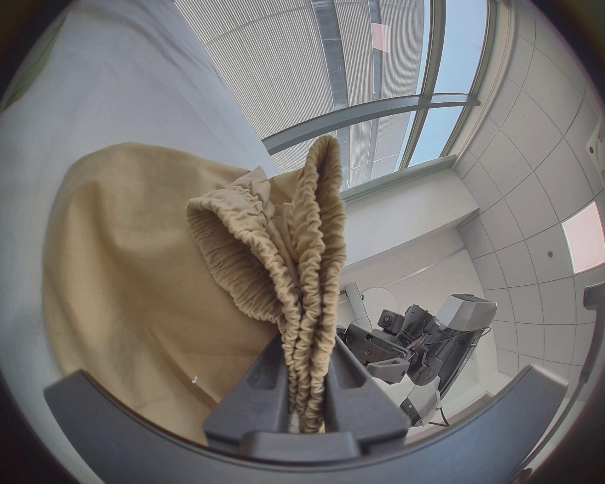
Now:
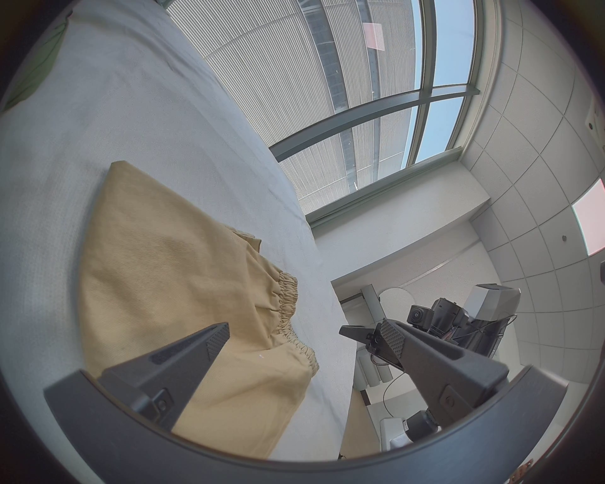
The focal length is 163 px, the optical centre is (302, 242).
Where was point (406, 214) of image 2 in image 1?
[395, 216]
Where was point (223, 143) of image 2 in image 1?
[214, 133]
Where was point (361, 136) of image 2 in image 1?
[358, 135]
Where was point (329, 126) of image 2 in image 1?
[327, 123]
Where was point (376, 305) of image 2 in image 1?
[358, 304]
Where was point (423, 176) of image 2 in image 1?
[415, 180]
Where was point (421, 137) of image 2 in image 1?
[416, 141]
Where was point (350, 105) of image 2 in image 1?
[350, 103]
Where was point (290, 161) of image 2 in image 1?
[285, 153]
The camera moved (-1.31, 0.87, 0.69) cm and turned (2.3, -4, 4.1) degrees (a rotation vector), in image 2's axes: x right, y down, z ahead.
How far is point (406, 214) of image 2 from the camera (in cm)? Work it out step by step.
Same point in image 1: (395, 216)
Lens distortion: too large to triangulate
Depth by eye ≈ 180.6 cm
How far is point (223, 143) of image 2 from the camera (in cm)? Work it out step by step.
Same point in image 1: (214, 133)
Lens distortion: too large to triangulate
Depth by eye ≈ 34.3 cm
